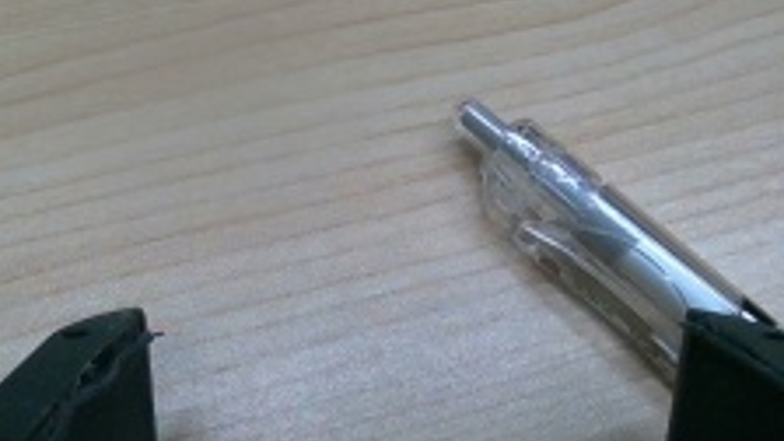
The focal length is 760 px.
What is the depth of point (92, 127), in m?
0.135
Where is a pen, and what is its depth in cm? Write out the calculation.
Location: (579, 229)
Opposite edges: (558, 282), (629, 199)
Span in pixels = √((629 − 558)² + (282 − 199)²) = 109 px
Actual span ≈ 1.6 cm
Depth = focal length × actual span ÷ span in pixels = 760 × 1.6 ÷ 109 = 11.2 cm
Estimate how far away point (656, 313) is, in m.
0.109
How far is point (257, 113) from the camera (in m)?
0.136
